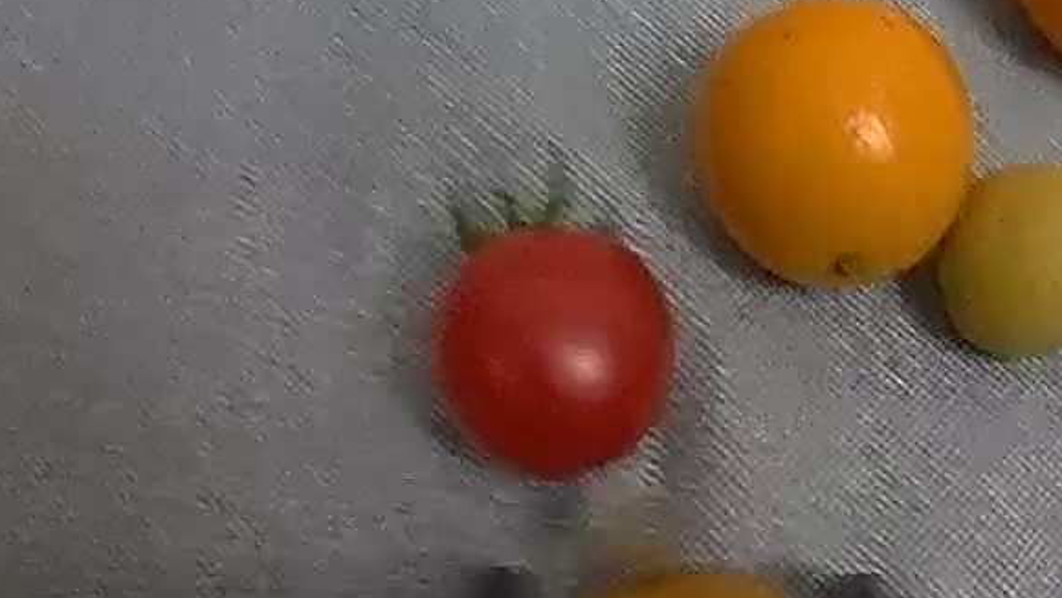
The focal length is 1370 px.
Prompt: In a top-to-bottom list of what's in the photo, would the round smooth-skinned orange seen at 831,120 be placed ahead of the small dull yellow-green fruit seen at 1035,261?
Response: yes

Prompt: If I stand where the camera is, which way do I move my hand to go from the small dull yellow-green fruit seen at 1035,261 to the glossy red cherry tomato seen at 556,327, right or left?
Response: left

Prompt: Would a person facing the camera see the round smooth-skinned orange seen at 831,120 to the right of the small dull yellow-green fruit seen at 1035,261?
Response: yes

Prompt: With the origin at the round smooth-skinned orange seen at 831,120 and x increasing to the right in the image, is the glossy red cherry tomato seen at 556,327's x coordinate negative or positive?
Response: negative

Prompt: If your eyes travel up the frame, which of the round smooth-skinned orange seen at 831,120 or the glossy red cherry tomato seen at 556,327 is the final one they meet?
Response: the round smooth-skinned orange

